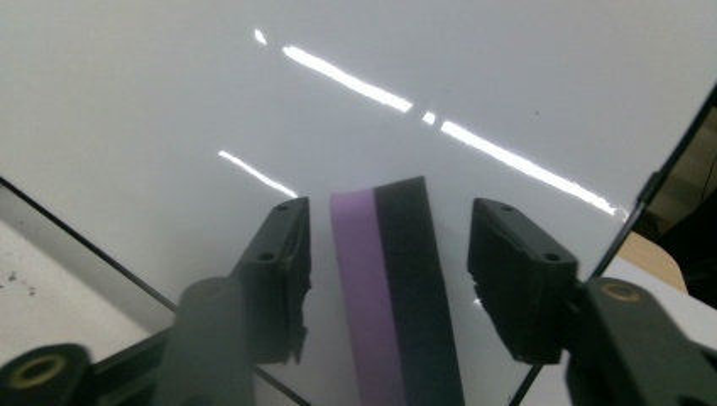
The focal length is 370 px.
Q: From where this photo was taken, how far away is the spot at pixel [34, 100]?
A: 6.8 in.
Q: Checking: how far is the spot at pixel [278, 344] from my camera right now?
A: 2.9 in.
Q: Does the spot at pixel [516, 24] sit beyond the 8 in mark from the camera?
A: No.
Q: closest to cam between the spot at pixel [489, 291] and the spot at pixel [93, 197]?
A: The spot at pixel [489, 291].
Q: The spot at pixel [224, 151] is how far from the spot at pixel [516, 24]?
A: 5.1 in.
